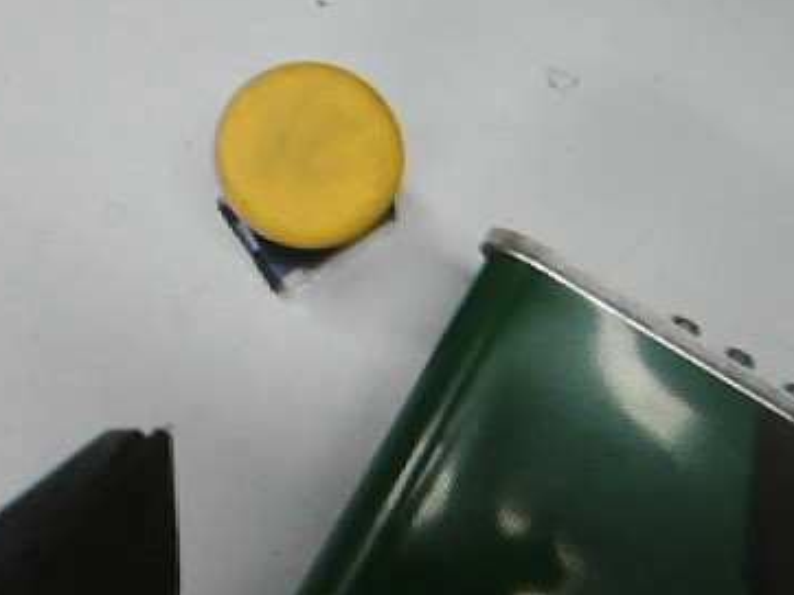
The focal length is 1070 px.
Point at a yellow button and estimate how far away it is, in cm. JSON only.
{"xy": [312, 154], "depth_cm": 21.7}
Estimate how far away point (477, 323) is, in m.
0.224
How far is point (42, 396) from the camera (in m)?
0.274
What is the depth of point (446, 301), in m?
0.291
